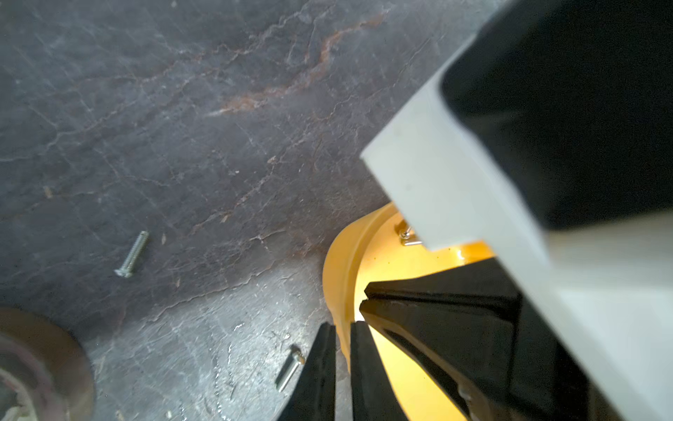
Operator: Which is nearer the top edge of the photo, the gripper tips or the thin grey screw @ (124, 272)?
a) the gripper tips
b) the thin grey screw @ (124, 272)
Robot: b)
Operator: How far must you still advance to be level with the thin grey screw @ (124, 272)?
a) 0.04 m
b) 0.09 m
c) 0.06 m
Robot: a)
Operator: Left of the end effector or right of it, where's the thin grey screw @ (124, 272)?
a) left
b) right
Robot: a)
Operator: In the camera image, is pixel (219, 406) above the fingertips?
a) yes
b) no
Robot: b)
